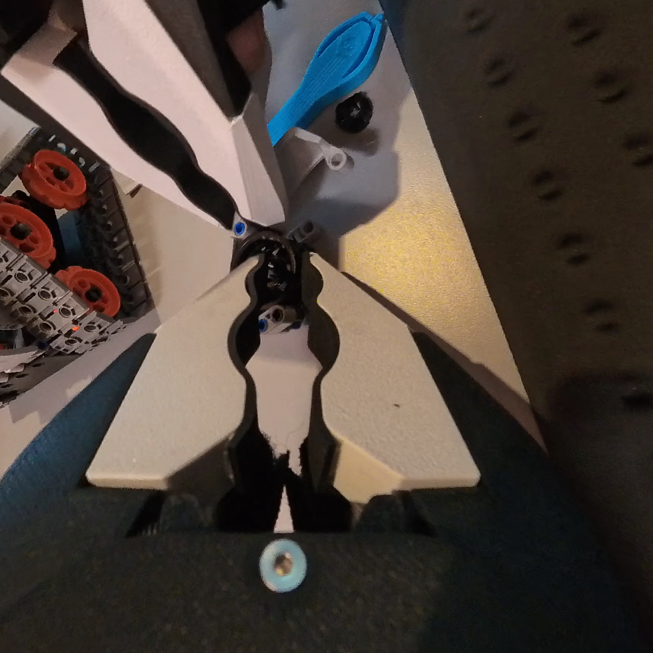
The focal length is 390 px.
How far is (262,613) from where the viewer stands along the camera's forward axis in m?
0.047

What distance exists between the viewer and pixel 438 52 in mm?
139

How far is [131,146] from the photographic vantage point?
0.384 ft

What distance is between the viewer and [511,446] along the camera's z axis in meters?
0.074

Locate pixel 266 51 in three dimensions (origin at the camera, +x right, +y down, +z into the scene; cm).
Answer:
(-2.2, -9.4, 12.3)

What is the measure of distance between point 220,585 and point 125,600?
0.44 inches

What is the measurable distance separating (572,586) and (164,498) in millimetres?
59

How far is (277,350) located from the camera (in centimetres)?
18.2

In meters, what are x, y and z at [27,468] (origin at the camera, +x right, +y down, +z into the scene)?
(-0.051, 0.024, 0.061)

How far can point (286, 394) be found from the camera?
18.1 cm

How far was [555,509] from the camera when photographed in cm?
6.5

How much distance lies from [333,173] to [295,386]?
0.326ft

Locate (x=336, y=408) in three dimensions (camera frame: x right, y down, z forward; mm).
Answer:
(1, 16, 77)

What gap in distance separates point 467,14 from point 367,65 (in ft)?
0.132

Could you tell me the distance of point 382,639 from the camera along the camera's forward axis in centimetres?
4.7

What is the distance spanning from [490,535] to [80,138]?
15.5 cm

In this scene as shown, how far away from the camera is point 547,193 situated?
12.8 centimetres
